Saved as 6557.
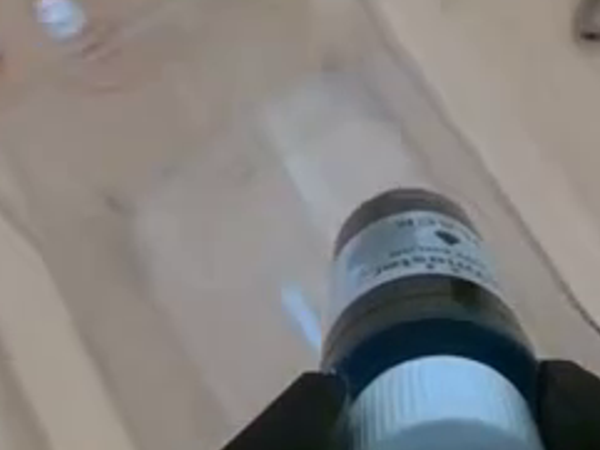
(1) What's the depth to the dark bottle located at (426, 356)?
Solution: ~10.0 cm
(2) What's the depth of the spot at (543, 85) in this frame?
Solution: ~38.1 cm
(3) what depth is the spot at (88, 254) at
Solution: ~41.1 cm
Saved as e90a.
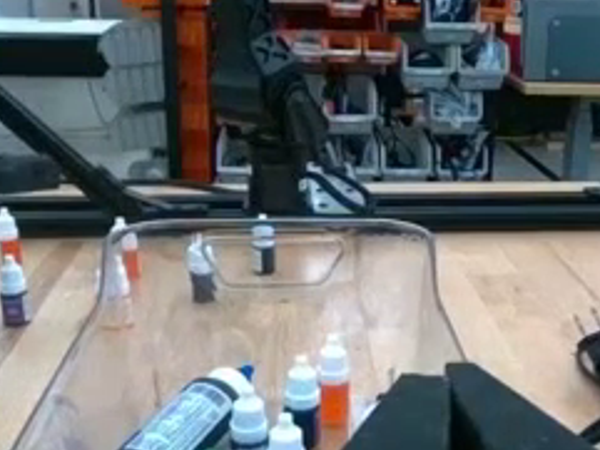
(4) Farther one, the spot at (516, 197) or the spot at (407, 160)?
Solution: the spot at (407, 160)
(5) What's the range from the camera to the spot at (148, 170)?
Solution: ~276.5 cm
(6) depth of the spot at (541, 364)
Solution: ~49.2 cm
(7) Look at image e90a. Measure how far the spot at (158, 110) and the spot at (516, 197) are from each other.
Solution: ~203.9 cm
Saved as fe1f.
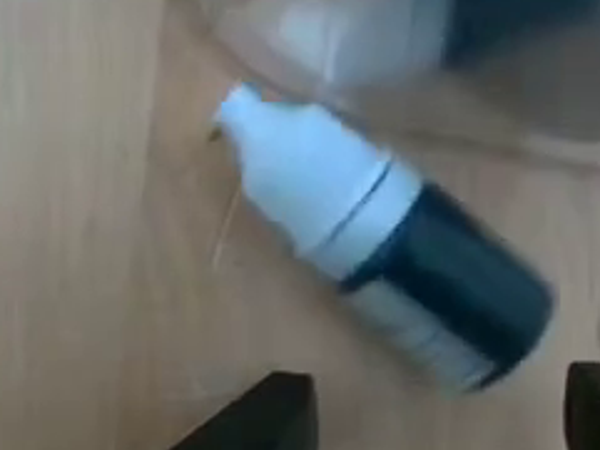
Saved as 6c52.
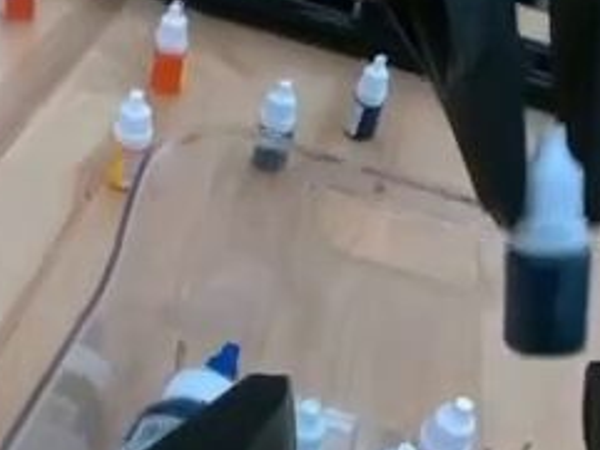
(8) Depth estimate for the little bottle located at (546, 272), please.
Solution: ~15.8 cm
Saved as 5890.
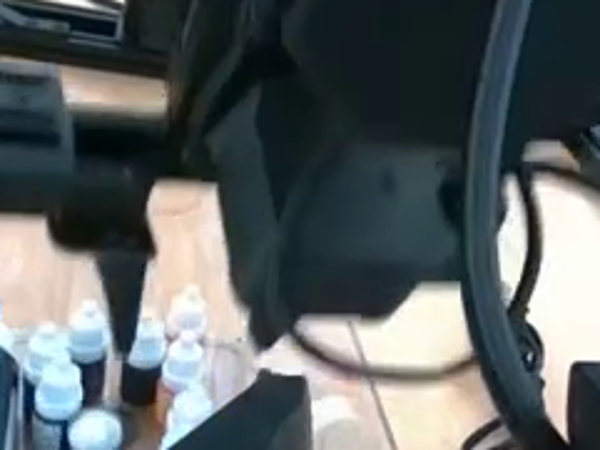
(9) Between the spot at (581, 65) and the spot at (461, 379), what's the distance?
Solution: ~29.8 cm
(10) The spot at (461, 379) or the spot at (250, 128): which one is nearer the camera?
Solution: the spot at (250, 128)
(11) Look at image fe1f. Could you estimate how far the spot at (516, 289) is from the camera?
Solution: ~9.8 cm
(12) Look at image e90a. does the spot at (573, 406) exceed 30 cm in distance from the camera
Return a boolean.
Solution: true
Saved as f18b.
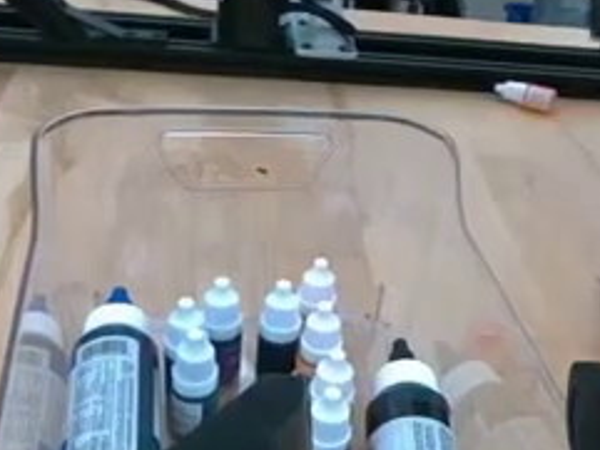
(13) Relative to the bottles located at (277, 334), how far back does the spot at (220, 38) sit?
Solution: ~30.6 cm
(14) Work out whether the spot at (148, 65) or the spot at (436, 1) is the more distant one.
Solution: the spot at (436, 1)
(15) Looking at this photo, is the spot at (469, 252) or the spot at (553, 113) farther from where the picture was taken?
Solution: the spot at (553, 113)
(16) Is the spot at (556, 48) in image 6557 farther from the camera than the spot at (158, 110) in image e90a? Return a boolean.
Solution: false
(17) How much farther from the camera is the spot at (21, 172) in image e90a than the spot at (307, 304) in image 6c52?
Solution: 10.7 cm
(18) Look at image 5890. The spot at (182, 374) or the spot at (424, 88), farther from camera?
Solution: the spot at (182, 374)
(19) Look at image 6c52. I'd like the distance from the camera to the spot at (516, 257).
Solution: ~16.2 cm
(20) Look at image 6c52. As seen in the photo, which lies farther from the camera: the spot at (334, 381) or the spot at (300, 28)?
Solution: the spot at (300, 28)
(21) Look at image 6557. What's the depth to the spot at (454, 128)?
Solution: ~38.6 cm
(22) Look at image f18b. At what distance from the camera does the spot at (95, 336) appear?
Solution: ~32.3 cm
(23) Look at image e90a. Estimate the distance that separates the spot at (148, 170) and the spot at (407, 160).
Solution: ~91.7 cm
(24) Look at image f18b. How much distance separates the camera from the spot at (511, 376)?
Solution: ~36.0 cm
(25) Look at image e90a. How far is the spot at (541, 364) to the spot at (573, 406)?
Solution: ~5.0 cm
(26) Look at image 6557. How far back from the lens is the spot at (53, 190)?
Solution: ~42.2 cm
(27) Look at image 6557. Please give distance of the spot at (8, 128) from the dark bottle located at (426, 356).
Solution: ~38.0 cm
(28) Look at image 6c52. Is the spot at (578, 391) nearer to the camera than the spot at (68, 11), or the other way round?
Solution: the spot at (578, 391)
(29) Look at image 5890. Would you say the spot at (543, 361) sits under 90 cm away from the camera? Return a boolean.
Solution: true
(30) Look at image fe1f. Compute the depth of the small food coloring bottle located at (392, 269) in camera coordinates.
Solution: ~9.6 cm
